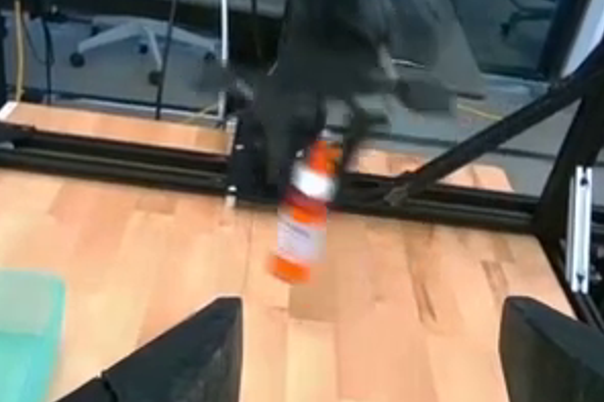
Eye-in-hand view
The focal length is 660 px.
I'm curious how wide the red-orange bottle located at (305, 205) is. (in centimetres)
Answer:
Approx. 3.6 cm
